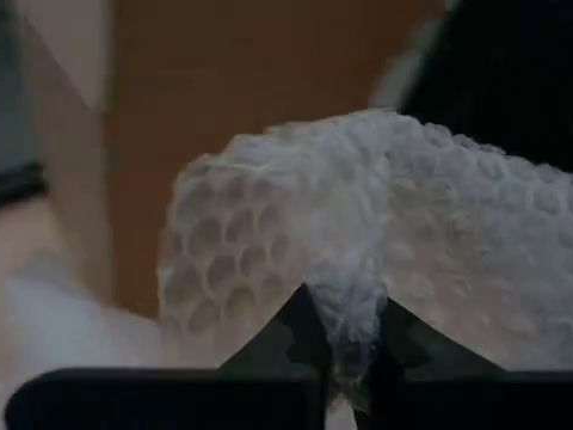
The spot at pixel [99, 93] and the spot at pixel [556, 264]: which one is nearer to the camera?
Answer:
spot at pixel [556, 264]
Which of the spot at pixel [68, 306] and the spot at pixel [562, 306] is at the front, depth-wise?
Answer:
spot at pixel [562, 306]
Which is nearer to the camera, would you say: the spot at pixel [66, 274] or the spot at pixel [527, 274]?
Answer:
spot at pixel [527, 274]
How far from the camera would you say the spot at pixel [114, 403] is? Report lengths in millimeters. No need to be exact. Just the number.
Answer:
35
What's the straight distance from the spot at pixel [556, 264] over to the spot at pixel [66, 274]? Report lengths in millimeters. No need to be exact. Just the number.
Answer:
478
